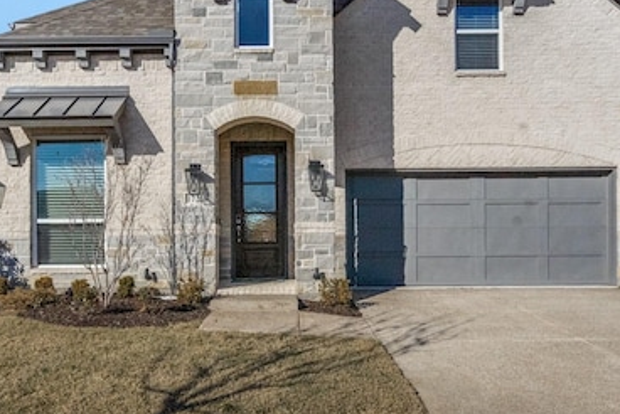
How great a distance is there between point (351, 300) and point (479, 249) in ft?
11.5

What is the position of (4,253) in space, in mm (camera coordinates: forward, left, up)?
(9846, 5718, -858)

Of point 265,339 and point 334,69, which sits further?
point 334,69

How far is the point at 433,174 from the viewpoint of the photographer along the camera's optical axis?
1117cm

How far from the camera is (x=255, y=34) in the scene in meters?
9.91

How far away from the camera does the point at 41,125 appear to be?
9061 mm

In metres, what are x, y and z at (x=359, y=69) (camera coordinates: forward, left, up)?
(10.85, -0.99, 2.78)

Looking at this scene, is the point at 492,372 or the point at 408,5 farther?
the point at 408,5

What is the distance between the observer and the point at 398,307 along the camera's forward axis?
934 cm

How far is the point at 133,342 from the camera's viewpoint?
6781mm

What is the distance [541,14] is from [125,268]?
9632 millimetres

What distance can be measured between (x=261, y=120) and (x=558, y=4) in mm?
6599

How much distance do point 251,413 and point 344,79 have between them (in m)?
7.66

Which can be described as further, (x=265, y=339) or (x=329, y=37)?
(x=329, y=37)

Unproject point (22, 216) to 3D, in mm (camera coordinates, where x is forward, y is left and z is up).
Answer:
(9867, 5388, -167)

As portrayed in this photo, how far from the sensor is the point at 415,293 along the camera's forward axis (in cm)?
1057

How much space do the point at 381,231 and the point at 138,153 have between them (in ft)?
16.5

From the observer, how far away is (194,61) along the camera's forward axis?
969 centimetres

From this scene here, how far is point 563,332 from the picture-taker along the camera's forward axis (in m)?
7.77

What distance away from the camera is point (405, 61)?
1093cm

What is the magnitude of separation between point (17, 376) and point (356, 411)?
11.5 ft
